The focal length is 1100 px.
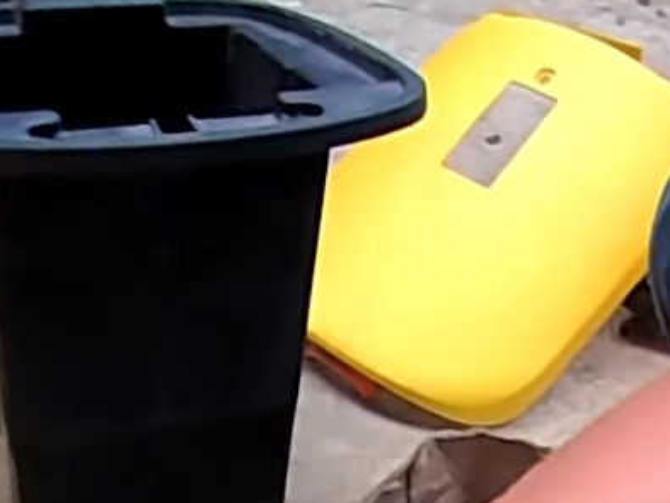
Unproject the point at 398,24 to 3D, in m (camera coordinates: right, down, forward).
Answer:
(0.088, -0.315, 1.517)

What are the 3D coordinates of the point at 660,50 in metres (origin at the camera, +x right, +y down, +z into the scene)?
(0.454, -0.281, 1.509)

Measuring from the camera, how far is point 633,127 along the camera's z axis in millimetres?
932

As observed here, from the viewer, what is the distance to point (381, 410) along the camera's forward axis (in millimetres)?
837

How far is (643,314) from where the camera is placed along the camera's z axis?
938 millimetres

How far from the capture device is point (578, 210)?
3.156ft

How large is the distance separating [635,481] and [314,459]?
54.9cm

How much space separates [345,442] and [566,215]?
298 millimetres

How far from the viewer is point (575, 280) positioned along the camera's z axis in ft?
3.278

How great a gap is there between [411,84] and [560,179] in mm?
460

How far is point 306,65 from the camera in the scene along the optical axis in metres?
0.609

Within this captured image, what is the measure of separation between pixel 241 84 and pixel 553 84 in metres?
0.352

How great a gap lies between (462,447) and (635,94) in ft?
1.295

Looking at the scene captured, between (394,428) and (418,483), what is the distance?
0.132 m

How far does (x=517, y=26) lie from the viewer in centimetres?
97.0

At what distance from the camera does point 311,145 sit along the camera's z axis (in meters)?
0.457

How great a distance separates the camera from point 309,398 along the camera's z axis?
864mm

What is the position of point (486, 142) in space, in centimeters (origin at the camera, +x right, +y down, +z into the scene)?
(17.3, -12.4, 124.4)
